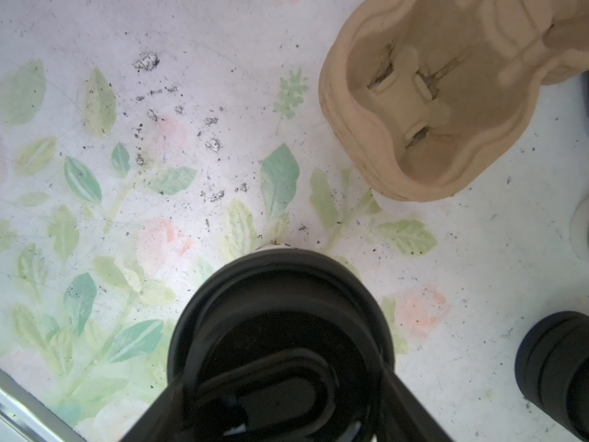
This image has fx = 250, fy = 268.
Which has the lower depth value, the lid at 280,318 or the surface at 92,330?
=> The lid at 280,318
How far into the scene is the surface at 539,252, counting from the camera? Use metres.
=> About 0.22 metres
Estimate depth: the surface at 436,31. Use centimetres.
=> About 16 centimetres
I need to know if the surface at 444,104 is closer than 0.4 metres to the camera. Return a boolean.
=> True
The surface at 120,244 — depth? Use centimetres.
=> About 19 centimetres
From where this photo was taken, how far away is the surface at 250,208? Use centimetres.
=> About 20 centimetres
